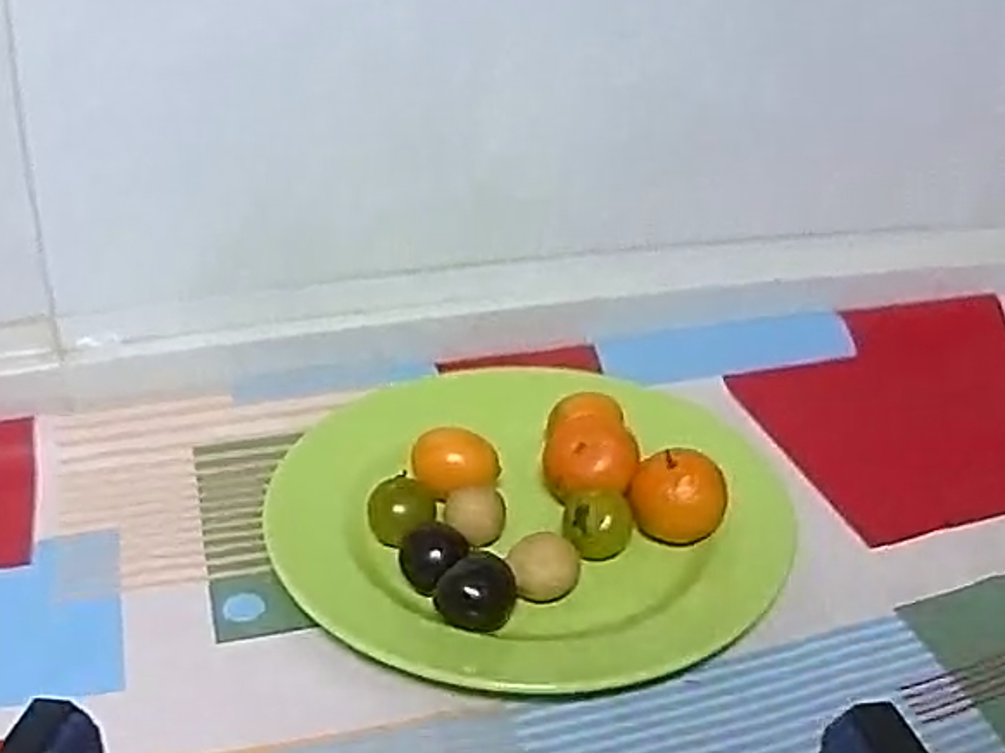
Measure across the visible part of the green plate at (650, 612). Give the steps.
Real size ~ 21.5 cm
Edge pixels: (265, 531), (795, 531)
Size in the image = 795 - 265 = 530 px
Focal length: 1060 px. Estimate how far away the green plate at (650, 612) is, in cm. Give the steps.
Depth = focal length * real size / size in the image = 1060 * 21.5 / 530 = 43.0 cm
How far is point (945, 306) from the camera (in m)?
0.606
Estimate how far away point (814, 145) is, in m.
0.554
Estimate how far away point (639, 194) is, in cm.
54.5
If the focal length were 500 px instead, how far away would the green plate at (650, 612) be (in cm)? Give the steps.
Depth = focal length * real size / size in the image = 500 * 21.5 / 530 = 20.3 cm
